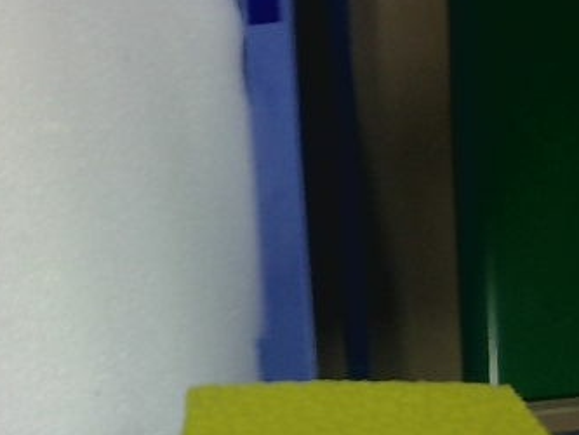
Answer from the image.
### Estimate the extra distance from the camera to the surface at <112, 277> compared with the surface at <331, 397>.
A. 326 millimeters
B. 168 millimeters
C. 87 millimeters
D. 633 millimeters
B.

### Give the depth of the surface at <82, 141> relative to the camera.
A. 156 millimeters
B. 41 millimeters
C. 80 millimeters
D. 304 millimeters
D.

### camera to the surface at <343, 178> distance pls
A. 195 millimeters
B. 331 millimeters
B.

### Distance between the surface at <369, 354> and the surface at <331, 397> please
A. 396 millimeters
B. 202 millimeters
B.

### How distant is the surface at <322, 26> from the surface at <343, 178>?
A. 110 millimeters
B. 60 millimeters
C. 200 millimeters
B.

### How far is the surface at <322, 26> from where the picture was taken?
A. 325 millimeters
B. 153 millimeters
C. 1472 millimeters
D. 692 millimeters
A.

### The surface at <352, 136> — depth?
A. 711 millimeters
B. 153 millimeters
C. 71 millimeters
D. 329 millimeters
D.

